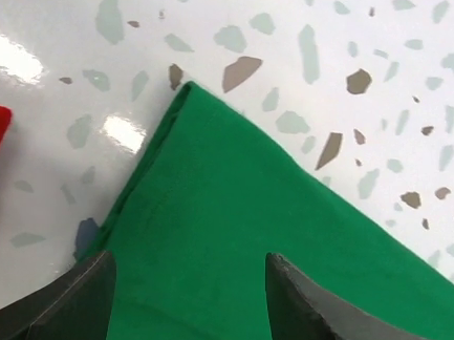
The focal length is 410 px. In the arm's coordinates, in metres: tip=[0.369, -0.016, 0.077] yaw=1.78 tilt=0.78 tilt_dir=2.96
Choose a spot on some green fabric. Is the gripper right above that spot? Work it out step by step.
Green fabric: at (215, 197)
Going straight down, the gripper lands at: (149, 227)
Error right in the image ≈ 0.035 m
Error up in the image ≈ 0.013 m
Image right, in the arm's axes = (cos(yaw), sin(yaw)) = (cos(1.78), sin(1.78)) = (-0.208, 0.978)
Image up, in the arm's axes = (-sin(yaw), cos(yaw)) = (-0.978, -0.208)
Move = error right × image right + error up × image up = 0.035 × (-0.208, 0.978) + 0.013 × (-0.978, -0.208) = (-0.020, 0.032) m
Target = tip + move = (0.369, -0.016) + (-0.020, 0.032) = (0.349, 0.016) m
Distance to move = √((-0.020)² + 0.032²) = 0.038 m
Lined up (within 0.02 m)? 0.038 ≥ 0.02, so no
